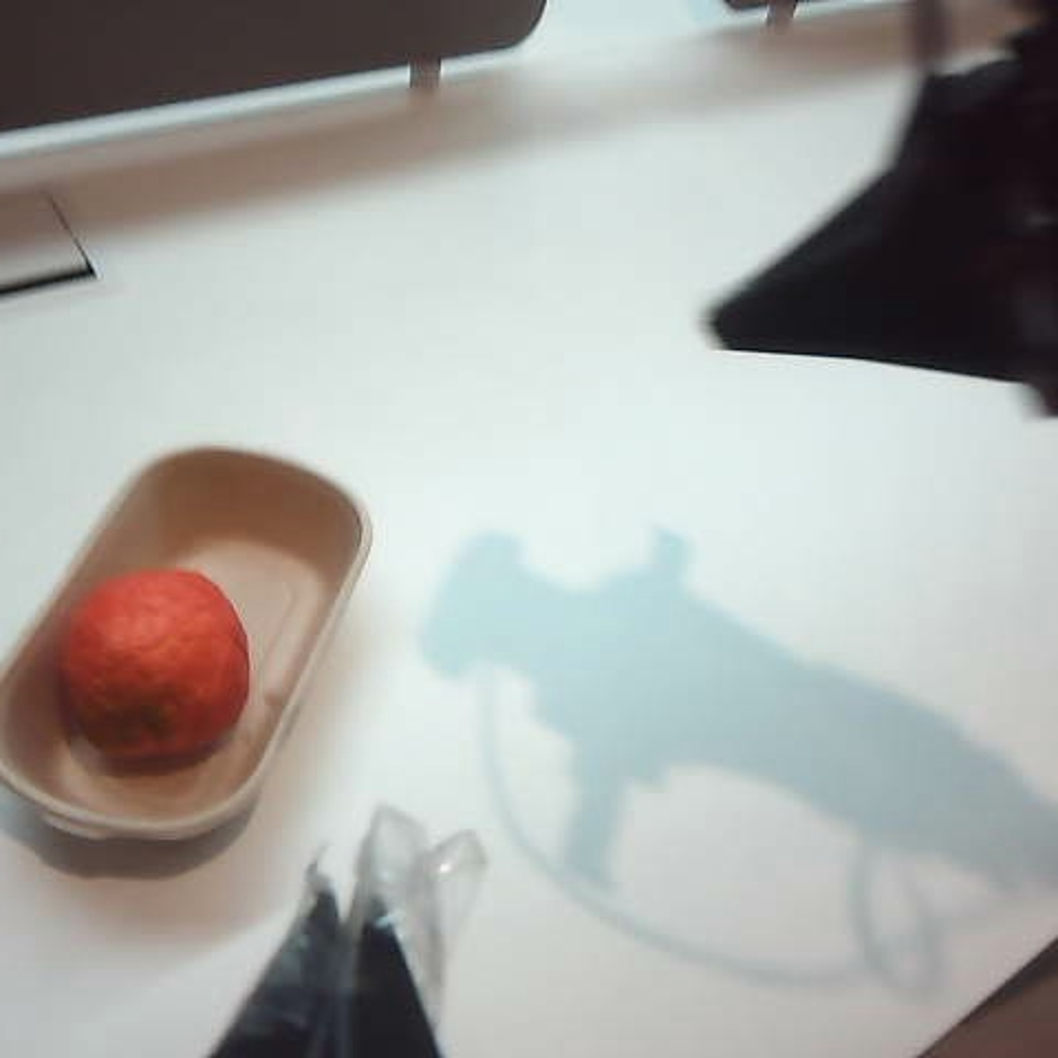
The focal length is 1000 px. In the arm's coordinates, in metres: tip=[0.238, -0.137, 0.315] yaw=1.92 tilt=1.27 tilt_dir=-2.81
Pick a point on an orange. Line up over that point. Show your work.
Orange: pixel (155, 640)
Spot straight below the gripper: below the image
Gap right in the image ≈ -0.082 m
Gap up in the image ≈ 0.190 m
Image right, in the arm's axes = (cos(yaw), sin(yaw)) = (cos(1.92), sin(1.92)) = (-0.342, 0.940)
Image up, in the arm's axes = (-sin(yaw), cos(yaw)) = (-0.940, -0.342)
Move = gap right · image right + gap up · image up = -0.082 · (-0.342, 0.940) + 0.190 · (-0.940, -0.342) = (-0.151, -0.142) m
Target = tip + move = (0.238, -0.137) + (-0.151, -0.142) = (0.087, -0.279) m
Distance to move = √((-0.151)² + (-0.142)²) = 0.207 m
Lined up before the move (within 0.02 m)? 0.207 ≥ 0.02, so no
